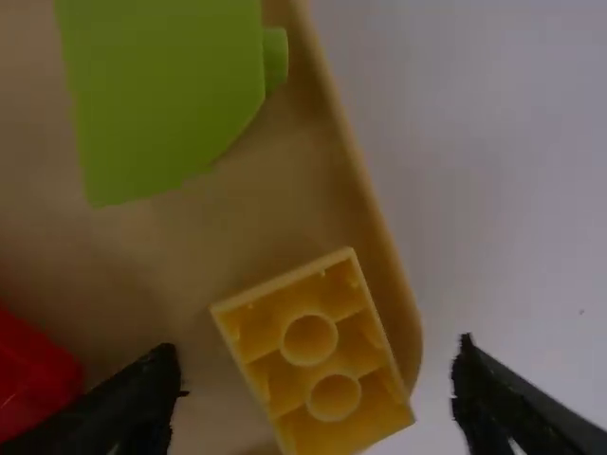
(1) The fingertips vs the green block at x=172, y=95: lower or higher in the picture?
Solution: In the picture, the fingertips appear lower than the green block at x=172, y=95.
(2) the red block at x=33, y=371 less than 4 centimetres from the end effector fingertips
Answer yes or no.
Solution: No.
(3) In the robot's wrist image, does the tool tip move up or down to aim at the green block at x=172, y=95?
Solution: Up.
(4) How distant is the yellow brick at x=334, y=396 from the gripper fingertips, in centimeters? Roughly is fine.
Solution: Approximately 1 centimetre.
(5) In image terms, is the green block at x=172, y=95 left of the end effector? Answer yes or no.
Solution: Yes.
